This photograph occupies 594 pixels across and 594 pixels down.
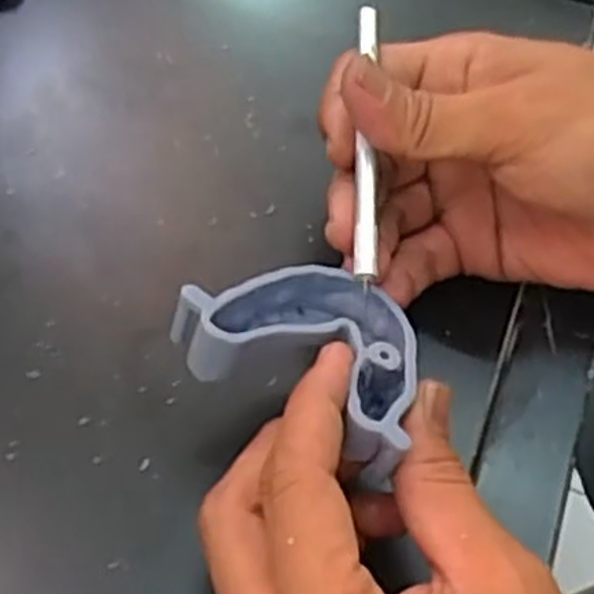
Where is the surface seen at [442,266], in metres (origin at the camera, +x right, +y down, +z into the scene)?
(0.055, -0.012, 0.346)

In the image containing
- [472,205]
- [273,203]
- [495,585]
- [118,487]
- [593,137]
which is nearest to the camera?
[495,585]

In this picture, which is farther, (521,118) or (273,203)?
(273,203)

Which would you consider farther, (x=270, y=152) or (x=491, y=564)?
(x=270, y=152)

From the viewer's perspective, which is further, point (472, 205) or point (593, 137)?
point (472, 205)

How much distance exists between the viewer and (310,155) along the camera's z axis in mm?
399

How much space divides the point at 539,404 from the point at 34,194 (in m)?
0.223

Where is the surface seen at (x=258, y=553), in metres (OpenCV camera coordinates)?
(-0.011, 0.071, 0.252)

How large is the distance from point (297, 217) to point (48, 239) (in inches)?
4.12

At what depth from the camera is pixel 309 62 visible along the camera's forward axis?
43.0cm

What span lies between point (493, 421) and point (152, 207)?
16.2cm

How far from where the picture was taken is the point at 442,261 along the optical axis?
0.346 m

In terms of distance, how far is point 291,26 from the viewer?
0.445 metres

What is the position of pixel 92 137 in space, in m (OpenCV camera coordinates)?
(-0.091, -0.071, 0.395)

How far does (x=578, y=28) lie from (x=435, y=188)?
164 millimetres

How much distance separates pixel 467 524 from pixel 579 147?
125 mm

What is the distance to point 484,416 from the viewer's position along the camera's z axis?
339mm

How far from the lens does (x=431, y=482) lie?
262 millimetres

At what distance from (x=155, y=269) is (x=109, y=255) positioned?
21 mm

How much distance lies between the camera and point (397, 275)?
0.327 meters

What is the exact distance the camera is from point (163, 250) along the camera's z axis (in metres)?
0.371

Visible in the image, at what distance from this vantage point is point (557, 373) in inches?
13.61

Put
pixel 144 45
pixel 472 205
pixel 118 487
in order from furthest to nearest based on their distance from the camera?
pixel 118 487, pixel 144 45, pixel 472 205
